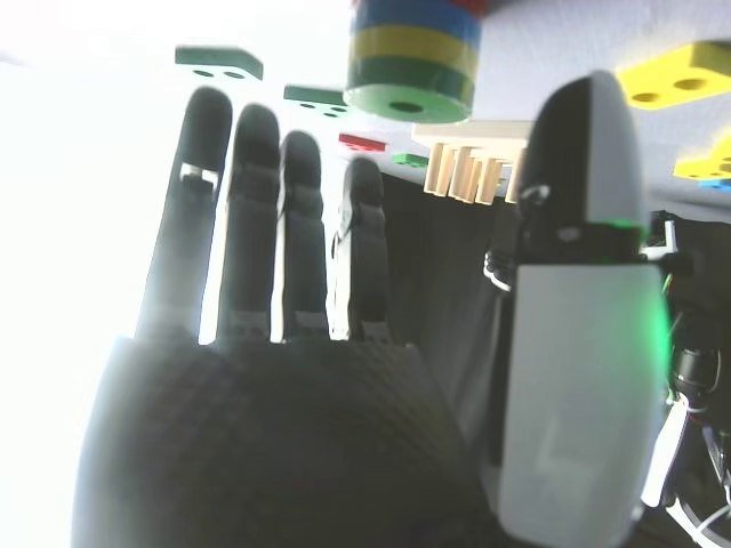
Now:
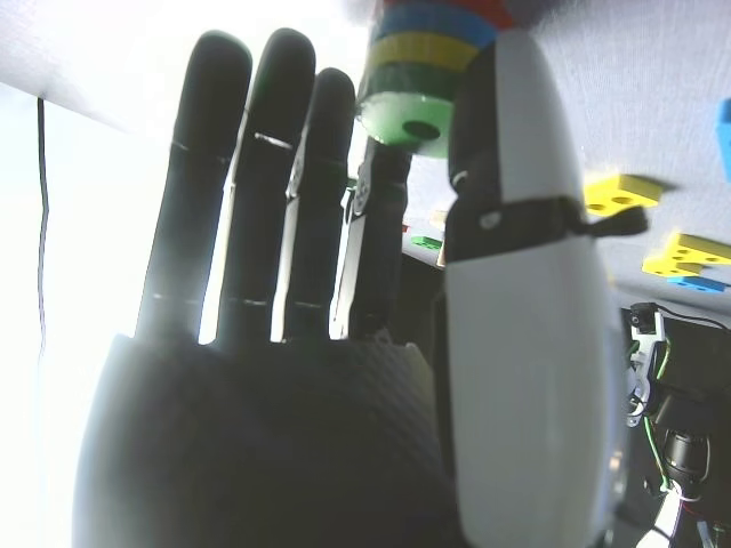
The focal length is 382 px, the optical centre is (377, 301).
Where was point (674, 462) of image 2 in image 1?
[681, 376]
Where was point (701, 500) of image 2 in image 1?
[708, 410]
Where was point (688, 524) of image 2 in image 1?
[693, 433]
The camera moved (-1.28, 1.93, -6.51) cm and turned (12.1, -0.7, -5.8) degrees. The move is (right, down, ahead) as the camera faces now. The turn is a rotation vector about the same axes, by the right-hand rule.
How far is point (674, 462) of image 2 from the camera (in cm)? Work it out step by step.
In image 1: (681, 376)
Lens distortion: too large to triangulate
Estimated depth ≈ 59.6 cm
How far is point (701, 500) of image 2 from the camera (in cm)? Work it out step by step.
In image 1: (708, 410)
Lens distortion: too large to triangulate
Estimated depth ≈ 58.8 cm
